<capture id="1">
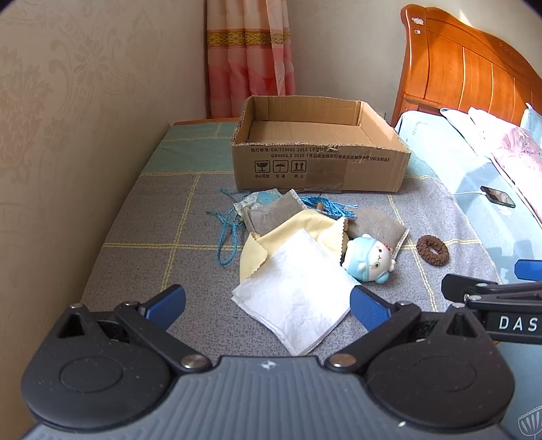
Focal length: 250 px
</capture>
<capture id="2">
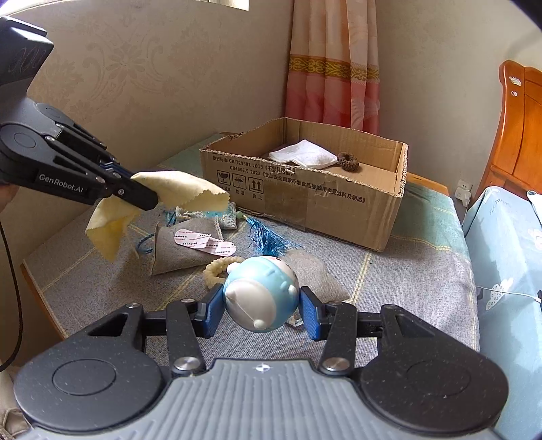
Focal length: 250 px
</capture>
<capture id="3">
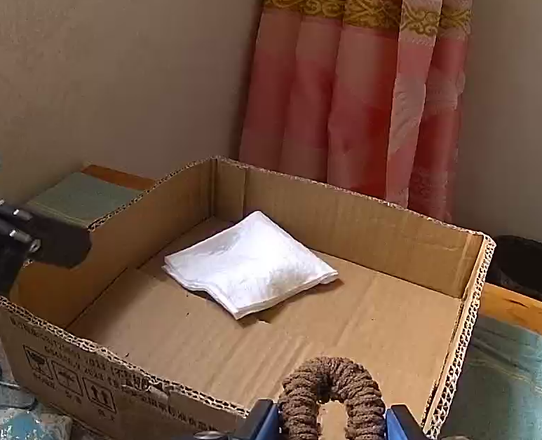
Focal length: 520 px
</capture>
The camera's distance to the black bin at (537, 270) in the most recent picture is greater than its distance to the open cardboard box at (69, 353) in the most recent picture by 85.3 cm.
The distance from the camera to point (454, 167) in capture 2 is 95.8 cm.
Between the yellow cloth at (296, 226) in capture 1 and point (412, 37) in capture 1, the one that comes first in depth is the yellow cloth at (296, 226) in capture 1.
